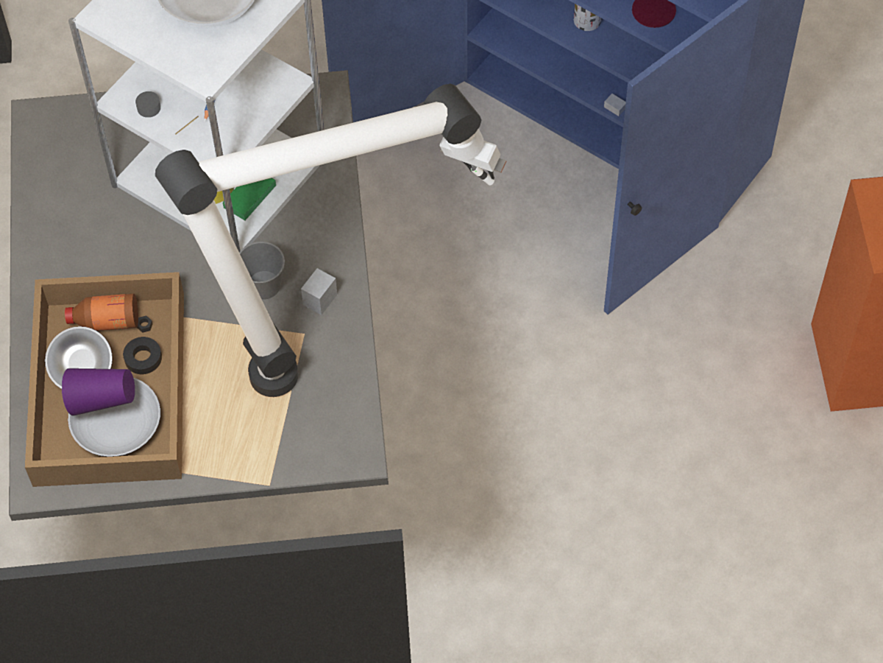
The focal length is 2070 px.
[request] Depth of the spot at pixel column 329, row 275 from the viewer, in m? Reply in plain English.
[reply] The spot at pixel column 329, row 275 is at a depth of 3.76 metres.
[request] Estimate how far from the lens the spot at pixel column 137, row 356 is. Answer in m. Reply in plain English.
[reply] The depth at the spot at pixel column 137, row 356 is 3.74 metres.
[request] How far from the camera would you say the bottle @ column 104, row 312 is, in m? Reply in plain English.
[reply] The image puts the bottle @ column 104, row 312 at a depth of 3.71 metres.
